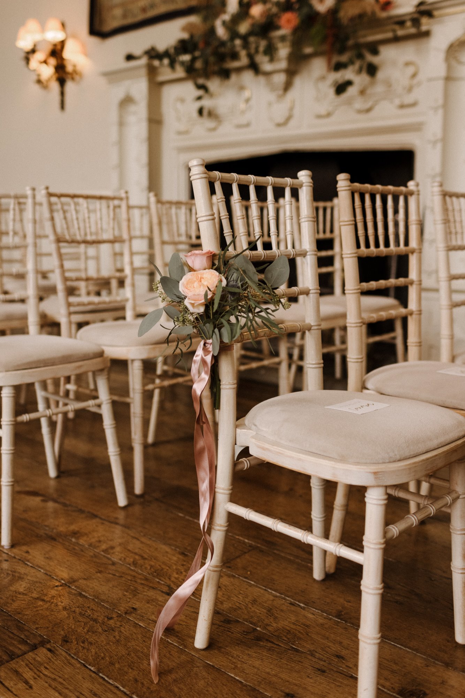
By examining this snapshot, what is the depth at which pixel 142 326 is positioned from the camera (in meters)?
1.15

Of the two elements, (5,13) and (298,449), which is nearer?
(298,449)

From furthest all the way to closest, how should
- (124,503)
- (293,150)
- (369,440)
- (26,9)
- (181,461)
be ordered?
(26,9)
(293,150)
(181,461)
(124,503)
(369,440)

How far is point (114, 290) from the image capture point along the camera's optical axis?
296cm

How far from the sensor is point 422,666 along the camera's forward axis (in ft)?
3.95

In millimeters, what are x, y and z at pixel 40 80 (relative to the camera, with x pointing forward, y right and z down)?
(5211, -1600, -2241)

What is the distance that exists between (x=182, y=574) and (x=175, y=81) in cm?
361

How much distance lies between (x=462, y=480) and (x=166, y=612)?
63cm

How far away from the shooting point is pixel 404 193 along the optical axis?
5.45 feet

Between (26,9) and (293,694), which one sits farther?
(26,9)

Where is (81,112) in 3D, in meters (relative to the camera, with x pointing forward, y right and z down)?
(4.98, -1.21, -1.89)

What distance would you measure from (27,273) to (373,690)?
5.19 ft

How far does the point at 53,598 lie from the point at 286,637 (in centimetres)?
54

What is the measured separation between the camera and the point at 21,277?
3979 mm

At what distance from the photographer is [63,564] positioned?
5.22ft

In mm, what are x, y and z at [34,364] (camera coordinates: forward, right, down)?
(1671, -531, 41)

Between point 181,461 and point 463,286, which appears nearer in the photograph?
point 181,461

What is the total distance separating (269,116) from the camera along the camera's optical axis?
3857 millimetres

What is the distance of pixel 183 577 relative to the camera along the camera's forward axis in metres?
1.53

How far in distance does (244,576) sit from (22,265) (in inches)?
95.7

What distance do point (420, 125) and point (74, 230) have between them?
2068mm

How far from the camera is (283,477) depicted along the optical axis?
2.22m

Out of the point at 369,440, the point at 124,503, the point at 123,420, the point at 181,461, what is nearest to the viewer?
the point at 369,440
